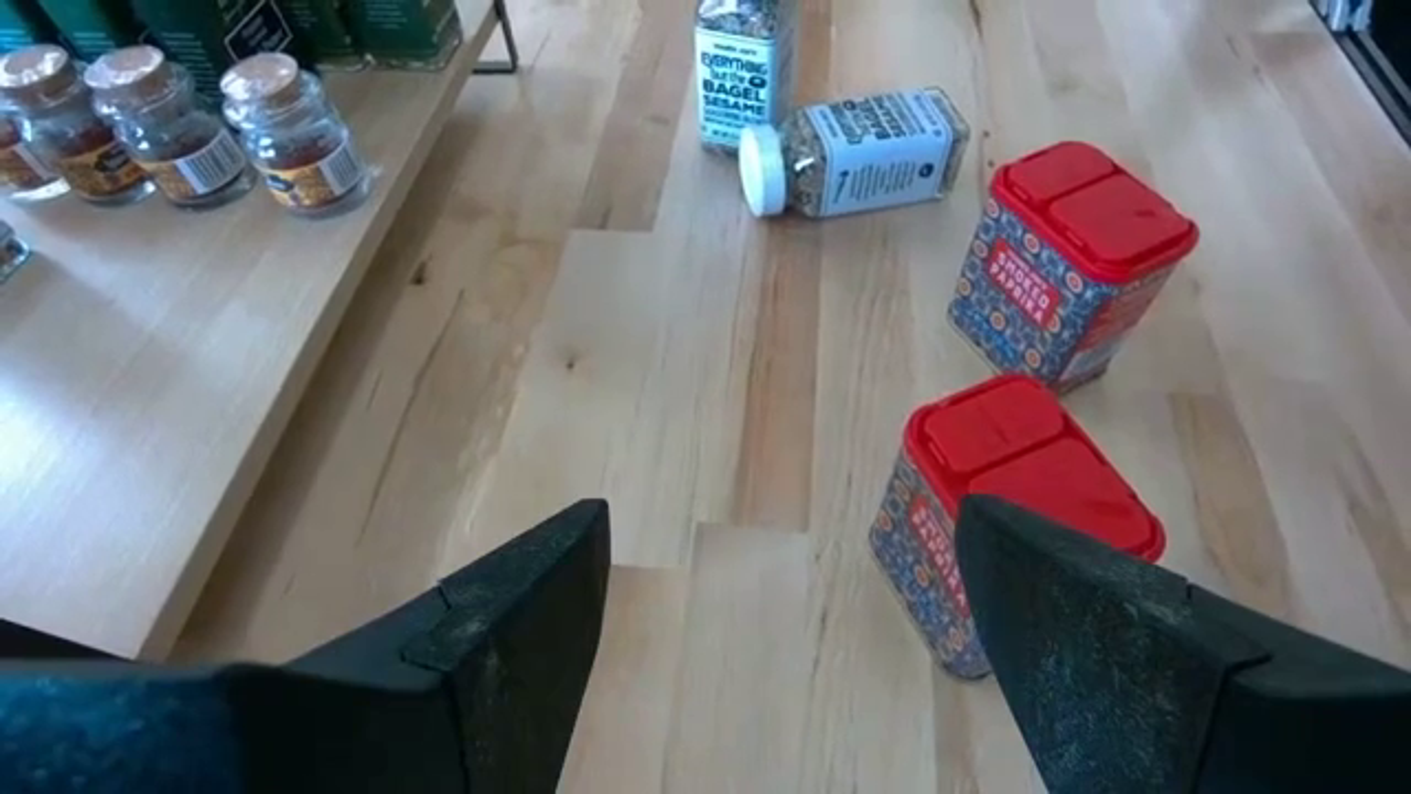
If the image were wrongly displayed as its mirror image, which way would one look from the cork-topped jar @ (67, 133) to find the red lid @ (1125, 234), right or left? Left.
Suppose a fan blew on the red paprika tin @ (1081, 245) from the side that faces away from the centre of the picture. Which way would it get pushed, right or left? Left.
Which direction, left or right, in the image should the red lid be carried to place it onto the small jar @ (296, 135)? Left.
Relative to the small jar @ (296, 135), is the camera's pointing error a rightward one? Yes.
